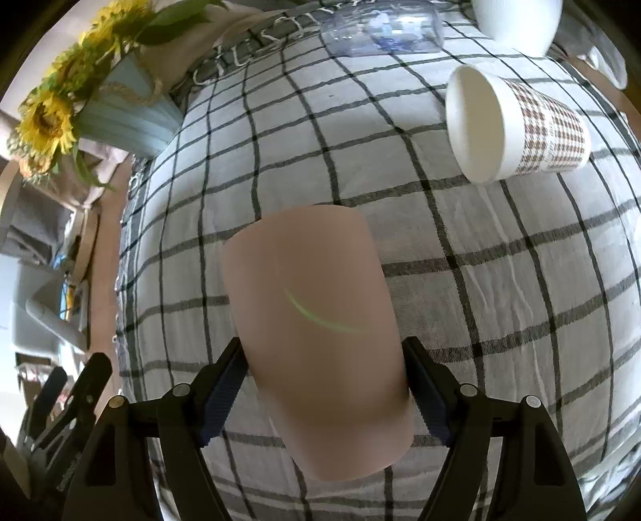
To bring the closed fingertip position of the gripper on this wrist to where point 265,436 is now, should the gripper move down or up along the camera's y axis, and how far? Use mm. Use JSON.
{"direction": "down", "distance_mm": 74}

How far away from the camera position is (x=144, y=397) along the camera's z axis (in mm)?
187

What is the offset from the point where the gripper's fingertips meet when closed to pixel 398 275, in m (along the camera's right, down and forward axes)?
(0.041, -0.036, 0.006)

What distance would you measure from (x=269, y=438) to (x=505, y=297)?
0.567 ft

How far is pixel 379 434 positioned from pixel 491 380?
7.8 centimetres

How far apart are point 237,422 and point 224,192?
18.8cm

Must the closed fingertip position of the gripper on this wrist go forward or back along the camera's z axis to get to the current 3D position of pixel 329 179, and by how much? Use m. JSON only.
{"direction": "forward", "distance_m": 0.035}

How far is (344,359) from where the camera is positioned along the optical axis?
0.260 ft

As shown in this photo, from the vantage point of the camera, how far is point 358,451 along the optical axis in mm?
74

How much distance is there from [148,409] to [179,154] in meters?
0.31

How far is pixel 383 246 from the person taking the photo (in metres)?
0.14

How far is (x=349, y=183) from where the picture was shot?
0.520ft

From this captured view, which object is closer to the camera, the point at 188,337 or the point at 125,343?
the point at 188,337

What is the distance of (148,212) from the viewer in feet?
0.80

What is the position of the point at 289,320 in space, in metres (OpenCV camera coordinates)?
(-0.012, 0.015, 0.081)

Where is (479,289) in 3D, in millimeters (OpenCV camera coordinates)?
(87, 8, 118)

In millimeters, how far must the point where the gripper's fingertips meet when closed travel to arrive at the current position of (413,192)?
105

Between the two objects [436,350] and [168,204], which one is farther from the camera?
[168,204]

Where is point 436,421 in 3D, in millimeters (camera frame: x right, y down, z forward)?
(38, 50, 67)

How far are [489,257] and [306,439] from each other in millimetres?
131

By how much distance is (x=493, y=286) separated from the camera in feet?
0.38

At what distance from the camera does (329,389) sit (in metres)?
0.08

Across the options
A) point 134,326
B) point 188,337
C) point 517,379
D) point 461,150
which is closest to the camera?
point 517,379

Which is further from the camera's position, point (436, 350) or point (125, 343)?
point (125, 343)

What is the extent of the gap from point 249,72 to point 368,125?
0.808ft

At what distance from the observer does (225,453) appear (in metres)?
0.14

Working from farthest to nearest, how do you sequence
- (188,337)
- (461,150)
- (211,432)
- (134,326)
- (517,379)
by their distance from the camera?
(134,326)
(188,337)
(461,150)
(517,379)
(211,432)
